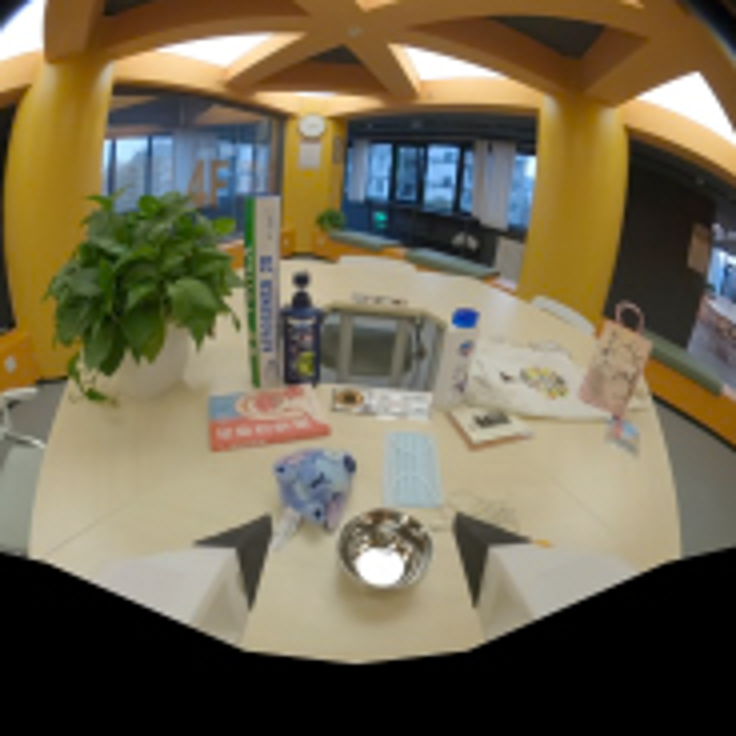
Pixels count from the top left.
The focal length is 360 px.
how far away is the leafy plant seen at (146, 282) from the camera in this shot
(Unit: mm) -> 433
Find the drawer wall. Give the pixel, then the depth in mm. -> no drawer wall in this image
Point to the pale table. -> (150, 482)
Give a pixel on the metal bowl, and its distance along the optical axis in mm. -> (386, 550), 394 mm
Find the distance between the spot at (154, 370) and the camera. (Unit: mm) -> 594
